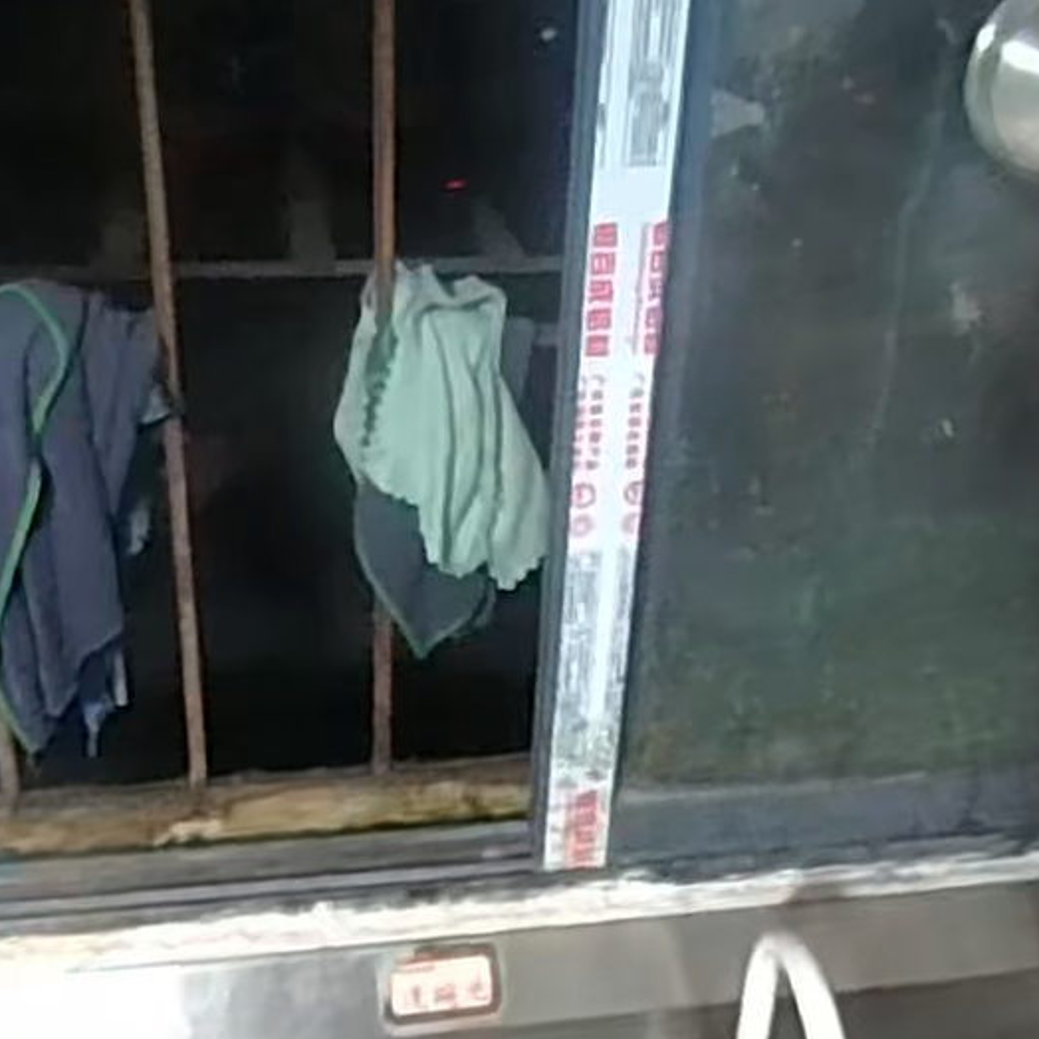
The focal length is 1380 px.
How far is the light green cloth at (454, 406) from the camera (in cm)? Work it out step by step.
Edge pixels: (396, 264), (466, 577)
True span ≈ 20.0 cm
Span in the image = √((466 - 396)² + (577 - 264)²) = 321 px
Depth = focal length × true span / span in the image = 1380 × 20.0 / 321 = 86.0 cm
